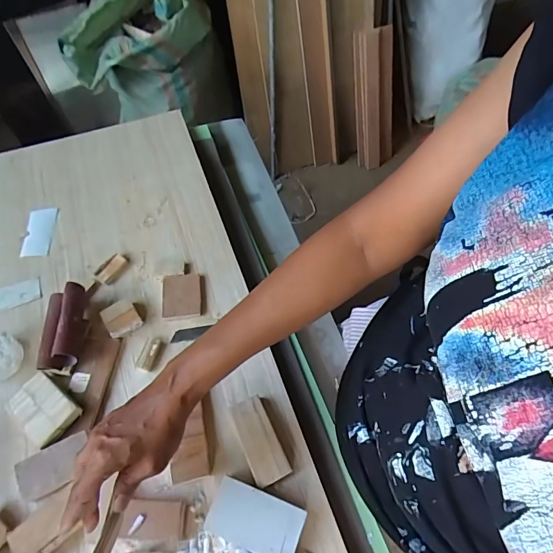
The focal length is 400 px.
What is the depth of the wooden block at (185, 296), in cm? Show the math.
Edges: (183, 274), (183, 318)
Real size ≈ 6.0 cm
Size in the image = 318 - 274 = 44 px
Depth = focal length * real size / size in the image = 400 * 6.0 / 44 = 54.5 cm
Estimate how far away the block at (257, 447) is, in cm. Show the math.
Edges: (240, 402), (276, 482)
Real size ≈ 9.7 cm
Size in the image = sqrt((276 - 240)^2 + (482 - 402)^2) = 88 px
Depth = focal length * real size / size in the image = 400 * 9.7 / 88 = 44.1 cm
